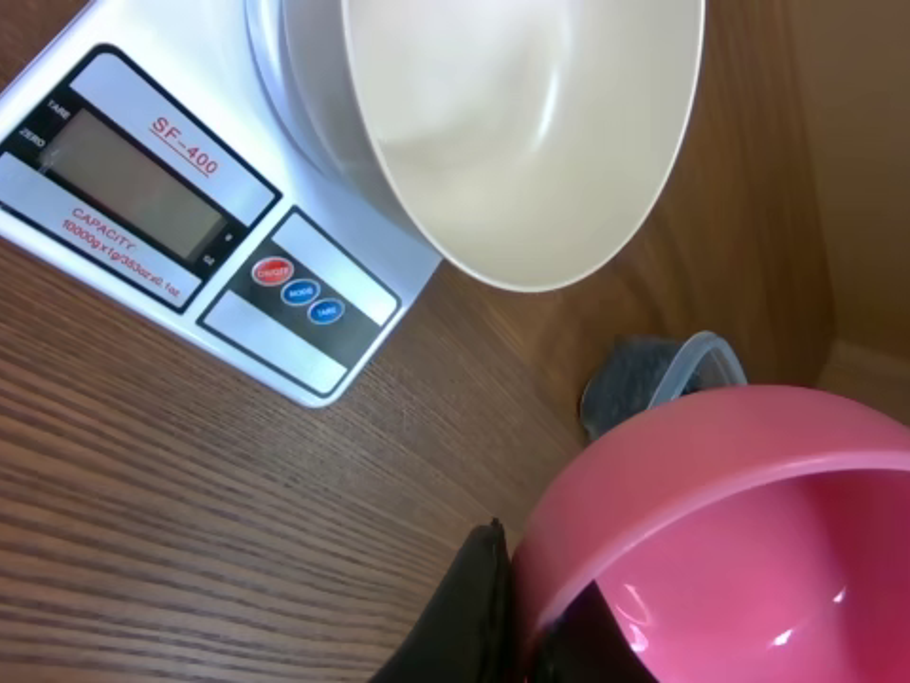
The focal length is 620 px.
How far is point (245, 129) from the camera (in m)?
0.21
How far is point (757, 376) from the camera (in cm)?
71.3
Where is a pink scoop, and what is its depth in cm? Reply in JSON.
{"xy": [802, 551], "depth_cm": 10.5}
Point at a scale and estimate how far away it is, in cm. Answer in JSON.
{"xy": [137, 164], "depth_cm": 18.8}
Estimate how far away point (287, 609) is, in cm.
30.6
